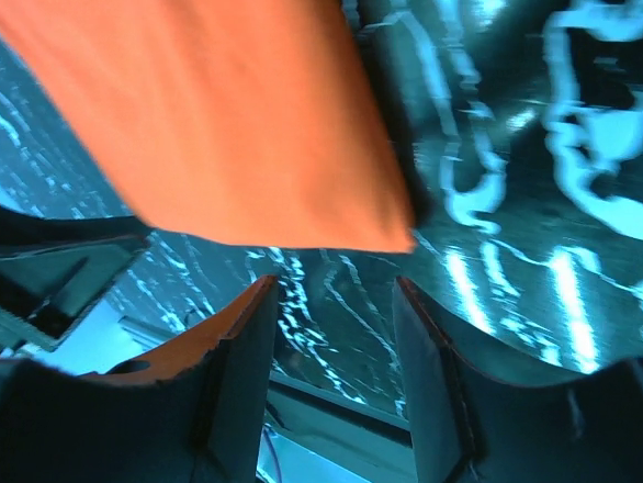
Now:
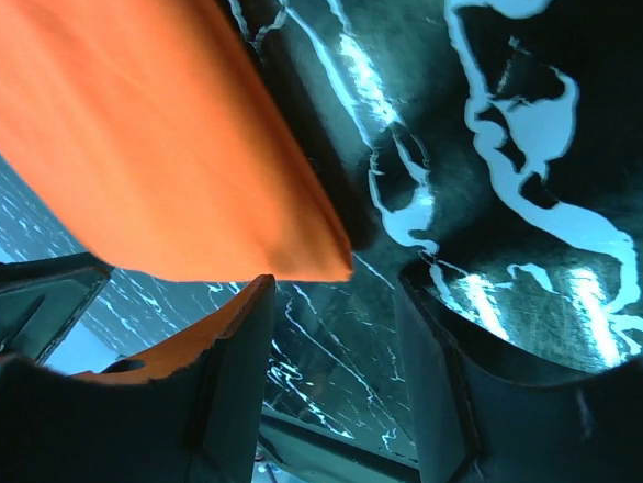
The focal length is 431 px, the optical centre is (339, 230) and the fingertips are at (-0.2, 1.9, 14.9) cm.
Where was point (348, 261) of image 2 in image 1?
[411, 235]
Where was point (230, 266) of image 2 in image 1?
[294, 232]
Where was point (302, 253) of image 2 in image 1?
[372, 225]
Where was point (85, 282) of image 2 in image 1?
[127, 248]
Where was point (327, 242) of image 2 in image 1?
[397, 216]
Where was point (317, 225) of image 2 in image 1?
[390, 201]
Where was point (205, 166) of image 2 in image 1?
[292, 141]
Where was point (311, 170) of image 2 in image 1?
[391, 152]
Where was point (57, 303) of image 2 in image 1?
[99, 266]
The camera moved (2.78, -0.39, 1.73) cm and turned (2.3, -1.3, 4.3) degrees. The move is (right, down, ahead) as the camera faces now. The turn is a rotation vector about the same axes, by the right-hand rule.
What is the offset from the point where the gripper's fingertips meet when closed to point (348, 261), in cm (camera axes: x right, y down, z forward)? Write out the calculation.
Same point in image 1: (411, 235)
Lens distortion: small
With the camera's turn undone = (411, 235) rotated by (-2.3, 1.3, -4.3) degrees = (422, 247)
Shift in x = 422 − 348 = 74 px
Pixels from centre = 422 − 339 = 83 px
Depth = (focal length × move right − pixels from centre × move ahead) / shift = (431 × 2.78 − 83 × 1.73) / 74 = (1198.18 − 143.59) / 74 = 1054.59 / 74 = 14.3 cm
Right of the camera = (x − centre x) × depth / focal length = (348 − 339) × 14.3 / 431 = 0.3 cm
Down from the camera = (y − centre y) × depth / focal length = (261 − 230) × 14.3 / 431 = 1.0 cm
From the fingertips = (right, down, depth) − fingertips = (0.3, 1.0, 14.3) − (-0.2, 1.9, 14.9) = (0.5, -0.9, -0.6) cm
Between the fingers? maybe
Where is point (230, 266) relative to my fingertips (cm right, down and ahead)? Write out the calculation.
Same point in image 1: (294, 232)
Lens distortion: small
With the camera's turn undone = (294, 232) rotated by (-2.3, 1.3, -4.3) degrees = (305, 252)
Shift in x = 305 − 230 = 75 px
Pixels from centre = 305 − 339 = -34 px
Depth = (focal length × move right − pixels from centre × move ahead) / shift = (431 × 2.78 − (-34) × 1.73) / 75 = (1198.18 − (-58.82)) / 75 = 1257 / 75 = 16.8 cm
Right of the camera = (x − centre x) × depth / focal length = (230 − 339) × 16.8 / 431 = -4.2 cm
Down from the camera = (y − centre y) × depth / focal length = (266 − 230) × 16.8 / 431 = 1.4 cm
From the fingertips = (right, down, depth) − fingertips = (-4.2, 1.4, 16.8) − (-0.2, 1.9, 14.9) = (-4.0, -0.5, 1.9) cm
Between the fingers? no
